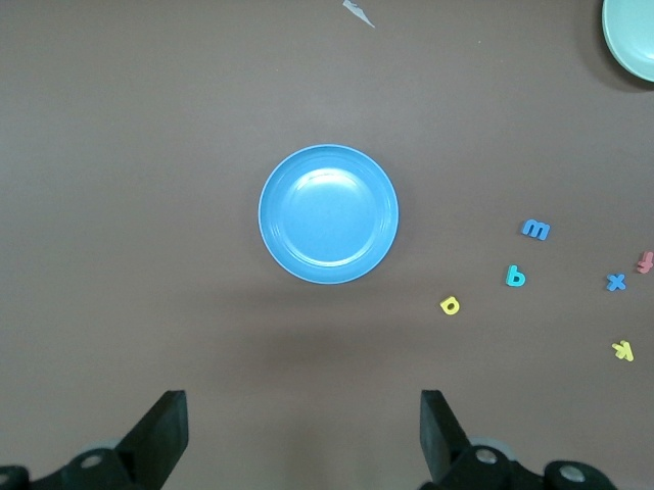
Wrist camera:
the blue plate seen at column 328, row 204 measured width: 19.6 cm
